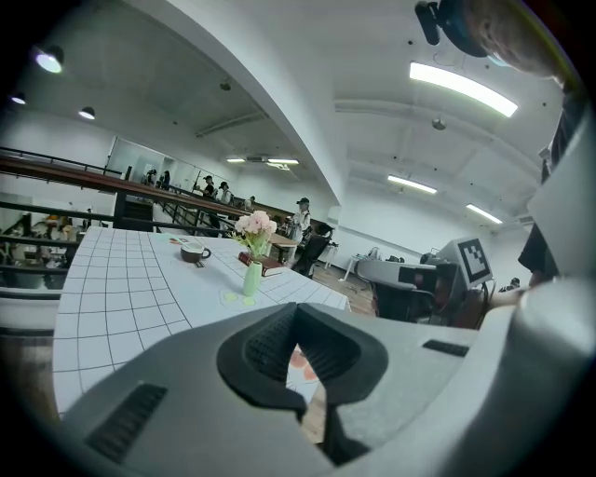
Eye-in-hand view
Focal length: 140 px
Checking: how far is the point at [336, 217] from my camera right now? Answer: 455.5 cm, roughly.
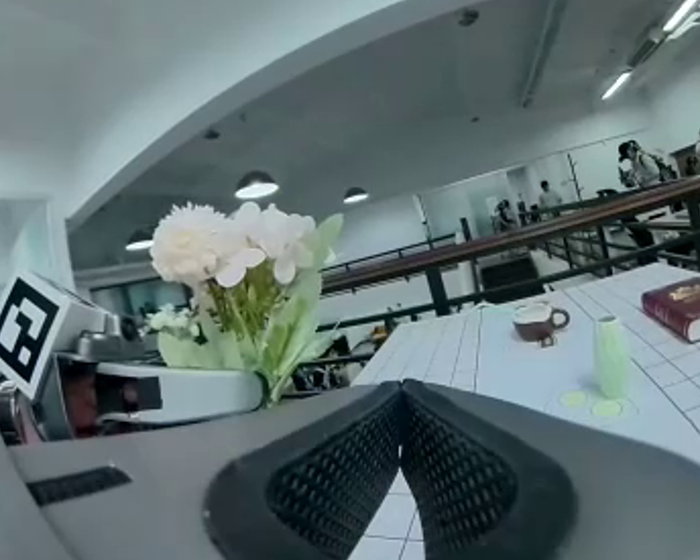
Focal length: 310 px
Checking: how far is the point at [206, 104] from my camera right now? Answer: 156.8 cm, roughly.
